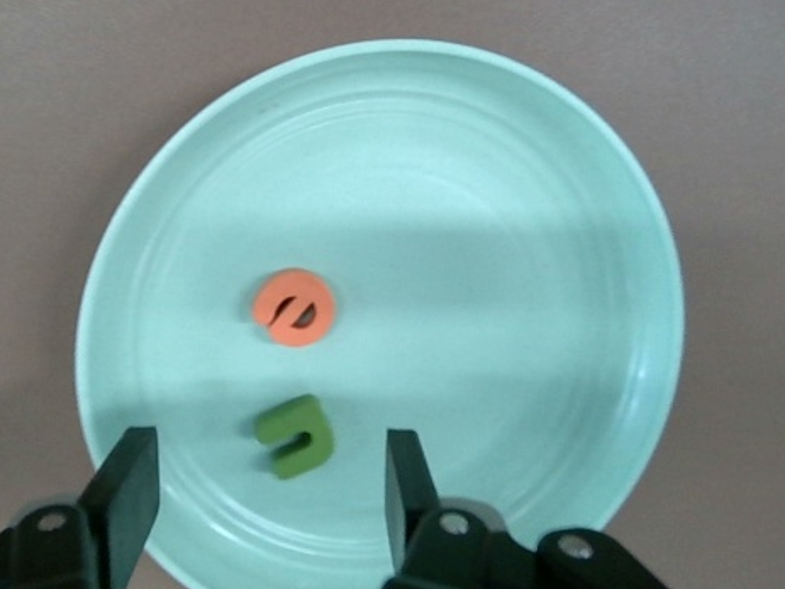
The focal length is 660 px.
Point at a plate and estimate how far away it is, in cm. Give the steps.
Pixel: (485, 231)
Opposite edges: (87, 441), (659, 205)
Apparent size = sqrt((659 - 87)**2 + (441 - 205)**2) = 619 px
Actual size ~ 19.4 cm
Depth = focal length * actual size / apparent size = 660 * 19.4 / 619 = 20.7 cm
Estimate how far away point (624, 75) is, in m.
0.232
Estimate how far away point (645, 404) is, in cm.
22.8
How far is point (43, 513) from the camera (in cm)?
11.3
